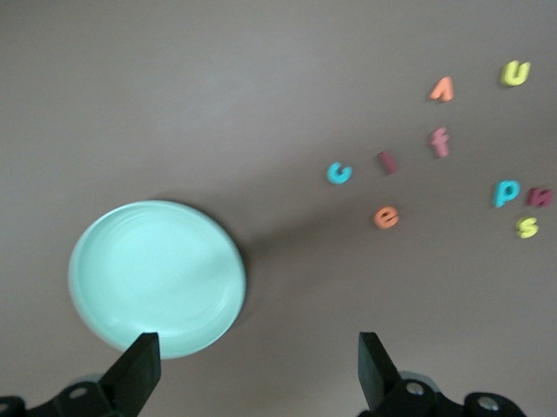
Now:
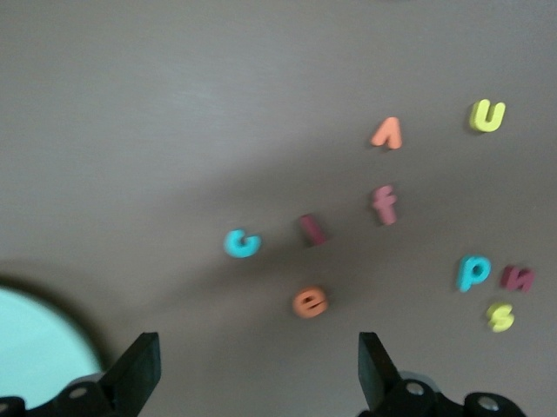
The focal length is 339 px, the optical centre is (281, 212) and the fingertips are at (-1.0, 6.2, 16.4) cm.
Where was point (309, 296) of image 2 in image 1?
[386, 212]
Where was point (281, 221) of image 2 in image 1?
[366, 156]
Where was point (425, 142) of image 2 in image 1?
[469, 94]
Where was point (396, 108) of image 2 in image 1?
[448, 70]
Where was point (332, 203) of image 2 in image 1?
[402, 142]
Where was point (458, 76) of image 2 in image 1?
[494, 44]
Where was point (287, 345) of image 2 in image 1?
[370, 249]
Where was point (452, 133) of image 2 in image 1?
[489, 87]
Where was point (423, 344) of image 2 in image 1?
[468, 249]
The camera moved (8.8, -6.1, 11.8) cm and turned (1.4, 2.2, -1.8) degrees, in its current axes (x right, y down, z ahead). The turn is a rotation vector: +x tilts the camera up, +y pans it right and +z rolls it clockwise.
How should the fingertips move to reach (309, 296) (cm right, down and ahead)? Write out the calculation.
Match in image 1: (386, 212)
Lens distortion: small
Corrected for the turn = (386, 212) rotated by (-1.4, -2.2, 1.8) degrees = (372, 223)
Parallax in y = 223 - 296 = -73 px
Pixels from centre = 223 - 212 = 11 px
Depth = (focal length × move down - pixels from centre × move ahead) / parallax = (339 × (-6.1) - 11 × 11.8) / (-73) = (-2067.9 - 129.8) / (-73) = -2197.7 / (-73) = 30.1 cm
Right of the camera = (x - centre x) × depth / focal length = (309 - 281) × 30.1 / 339 = 2.5 cm
Down from the camera = (y - centre y) × depth / focal length = (296 - 212) × 30.1 / 339 = 7.5 cm
Offset = (right, down, depth) - fingertips = (2.5, 7.5, 30.1) - (-1.0, 6.2, 16.4) = (3.5, 1.3, 13.7) cm
Between the fingers? no
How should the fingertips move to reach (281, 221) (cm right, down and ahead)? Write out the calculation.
Match in image 1: (366, 156)
Lens distortion: small
Corrected for the turn = (366, 156) rotated by (-1.4, -2.2, 1.8) degrees = (354, 167)
Parallax in x = 354 - 281 = 73 px
Pixels from centre = 354 - 281 = 73 px
Depth = (focal length × move right - pixels from centre × move ahead) / parallax = (339 × 8.8 - 73 × 11.8) / 73 = (2983.2 - 861.4) / 73 = 2121.8 / 73 = 29.1 cm
Right of the camera = (x - centre x) × depth / focal length = (281 - 281) × 29.1 / 339 = 0.0 cm
Down from the camera = (y - centre y) × depth / focal length = (221 - 212) × 29.1 / 339 = 0.8 cm
Offset = (right, down, depth) - fingertips = (0.0, 0.8, 29.1) - (-1.0, 6.2, 16.4) = (1.0, -5.4, 12.7) cm
Between the fingers? no
